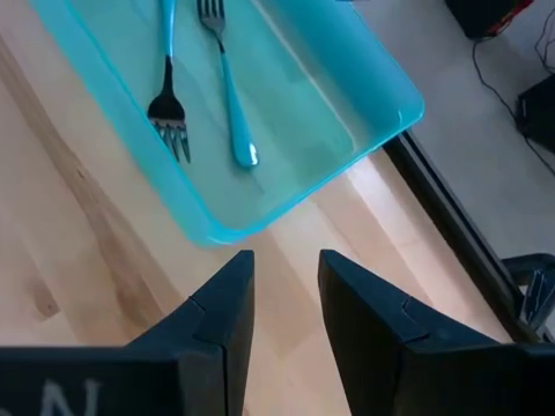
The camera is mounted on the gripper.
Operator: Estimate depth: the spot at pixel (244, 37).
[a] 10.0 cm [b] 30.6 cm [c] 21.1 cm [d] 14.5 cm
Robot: b
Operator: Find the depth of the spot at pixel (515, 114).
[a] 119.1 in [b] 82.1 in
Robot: b
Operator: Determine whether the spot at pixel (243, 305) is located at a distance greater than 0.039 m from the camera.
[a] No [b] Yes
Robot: b
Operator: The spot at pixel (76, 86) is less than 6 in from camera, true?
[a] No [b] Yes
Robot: a
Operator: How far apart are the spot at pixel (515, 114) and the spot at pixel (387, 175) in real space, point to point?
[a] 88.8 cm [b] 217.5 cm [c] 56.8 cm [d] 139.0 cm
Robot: b
